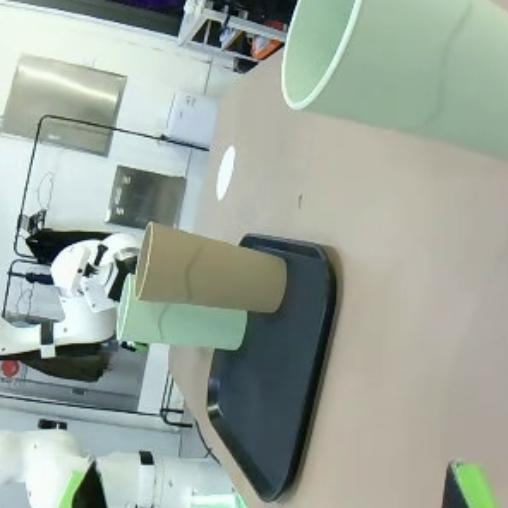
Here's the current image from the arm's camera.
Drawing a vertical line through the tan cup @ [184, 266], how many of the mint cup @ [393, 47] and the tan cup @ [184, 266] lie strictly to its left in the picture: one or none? none
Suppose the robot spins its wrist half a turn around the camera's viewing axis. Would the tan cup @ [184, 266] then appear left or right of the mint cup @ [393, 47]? right
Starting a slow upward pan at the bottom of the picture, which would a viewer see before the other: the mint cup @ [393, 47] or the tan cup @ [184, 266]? the tan cup
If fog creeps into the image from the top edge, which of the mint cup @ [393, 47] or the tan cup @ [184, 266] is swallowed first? the mint cup
